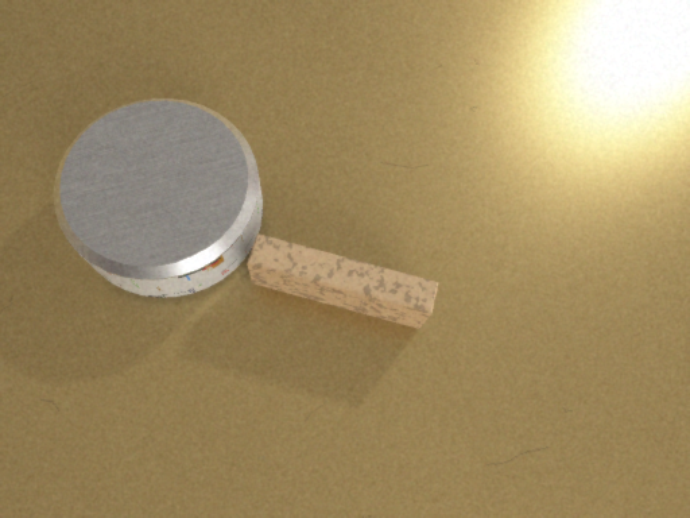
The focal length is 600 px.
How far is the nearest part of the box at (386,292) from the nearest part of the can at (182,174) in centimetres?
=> 0.5
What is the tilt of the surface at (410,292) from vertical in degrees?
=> 90
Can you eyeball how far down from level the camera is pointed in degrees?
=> 70
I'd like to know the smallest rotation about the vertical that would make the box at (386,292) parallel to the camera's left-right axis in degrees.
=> 15
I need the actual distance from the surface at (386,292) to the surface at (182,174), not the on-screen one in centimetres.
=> 9.8
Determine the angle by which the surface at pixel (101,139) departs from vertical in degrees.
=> 90
